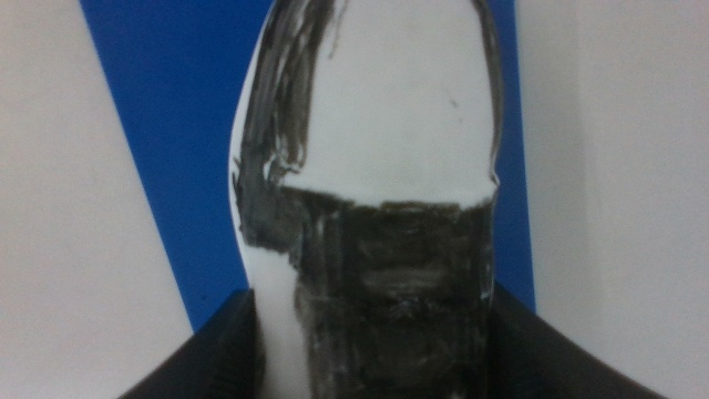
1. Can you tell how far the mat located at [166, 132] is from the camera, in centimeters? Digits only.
12.3
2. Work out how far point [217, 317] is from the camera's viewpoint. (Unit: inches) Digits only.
4.0
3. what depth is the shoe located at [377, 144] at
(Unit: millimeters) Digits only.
86
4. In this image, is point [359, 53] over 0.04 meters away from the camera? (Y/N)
Y.
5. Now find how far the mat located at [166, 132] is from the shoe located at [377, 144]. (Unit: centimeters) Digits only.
6.3
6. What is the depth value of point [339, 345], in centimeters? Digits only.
8.7
